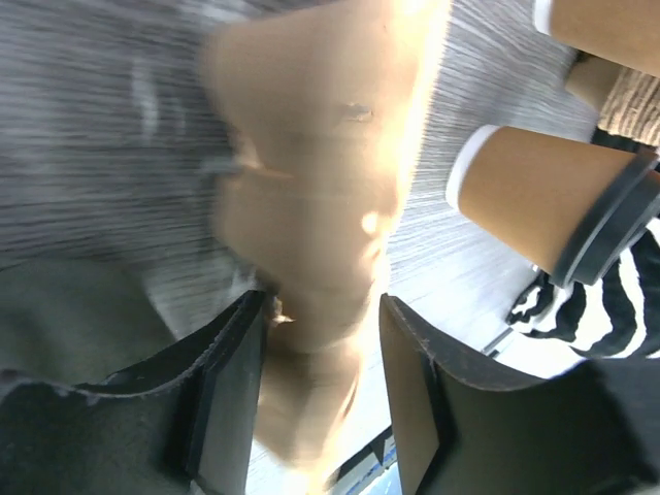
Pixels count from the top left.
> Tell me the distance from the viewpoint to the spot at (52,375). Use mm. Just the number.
101
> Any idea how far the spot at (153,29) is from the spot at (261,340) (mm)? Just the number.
94
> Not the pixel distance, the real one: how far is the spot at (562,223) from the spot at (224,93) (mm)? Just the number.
184
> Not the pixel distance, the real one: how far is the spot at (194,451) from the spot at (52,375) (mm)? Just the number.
58
